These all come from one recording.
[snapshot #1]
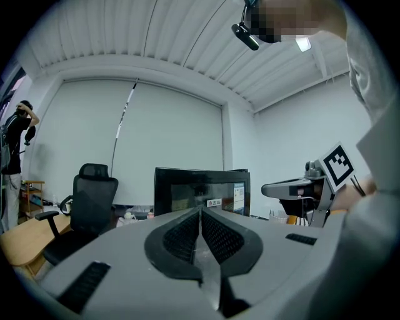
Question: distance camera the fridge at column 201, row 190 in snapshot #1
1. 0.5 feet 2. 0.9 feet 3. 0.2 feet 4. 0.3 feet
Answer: 2. 0.9 feet

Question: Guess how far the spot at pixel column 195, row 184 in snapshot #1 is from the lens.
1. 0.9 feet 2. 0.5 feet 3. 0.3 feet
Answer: 1. 0.9 feet

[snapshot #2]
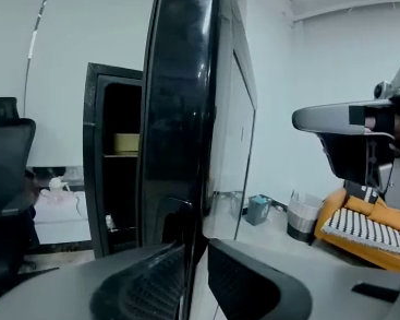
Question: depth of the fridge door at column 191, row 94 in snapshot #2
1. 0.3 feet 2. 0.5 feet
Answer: 1. 0.3 feet

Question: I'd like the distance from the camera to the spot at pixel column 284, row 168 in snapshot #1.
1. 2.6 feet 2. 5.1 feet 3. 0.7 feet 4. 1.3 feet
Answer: 2. 5.1 feet

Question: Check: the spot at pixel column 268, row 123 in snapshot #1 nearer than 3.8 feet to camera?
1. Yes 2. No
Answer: 2. No

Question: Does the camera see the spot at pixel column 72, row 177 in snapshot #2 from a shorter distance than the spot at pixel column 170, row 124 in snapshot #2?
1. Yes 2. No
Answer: 2. No

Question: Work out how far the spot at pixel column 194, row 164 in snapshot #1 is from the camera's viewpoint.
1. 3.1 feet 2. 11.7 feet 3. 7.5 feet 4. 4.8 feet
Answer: 4. 4.8 feet

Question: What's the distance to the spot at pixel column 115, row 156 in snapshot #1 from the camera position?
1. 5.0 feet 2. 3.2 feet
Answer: 2. 3.2 feet

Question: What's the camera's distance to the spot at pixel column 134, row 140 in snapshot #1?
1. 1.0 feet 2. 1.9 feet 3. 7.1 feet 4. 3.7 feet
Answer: 4. 3.7 feet

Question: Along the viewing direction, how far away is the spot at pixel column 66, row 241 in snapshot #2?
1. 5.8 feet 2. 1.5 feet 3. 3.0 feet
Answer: 3. 3.0 feet

